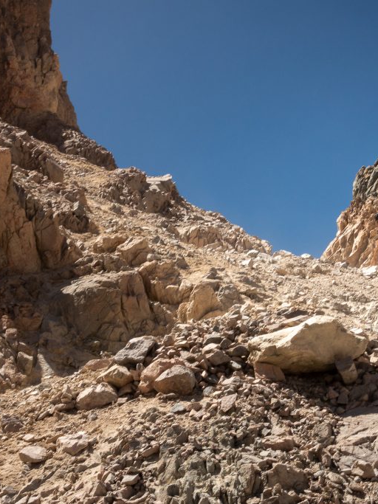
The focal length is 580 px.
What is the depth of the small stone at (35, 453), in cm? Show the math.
Edge pixels: (18, 454), (49, 454)
Actual size ≈ 37.0 cm
Size in pixels = 49 - 18 = 31 px
Depth = focal length · actual size / size in pixels = 580 · 37.0 / 31 = 692.3 cm
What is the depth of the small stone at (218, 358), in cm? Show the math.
Edge pixels: (205, 358), (229, 358)
Actual size ≈ 34.8 cm
Size in pixels = 229 - 205 = 24 px
Depth = focal length · actual size / size in pixels = 580 · 34.8 / 24 = 841.0 cm
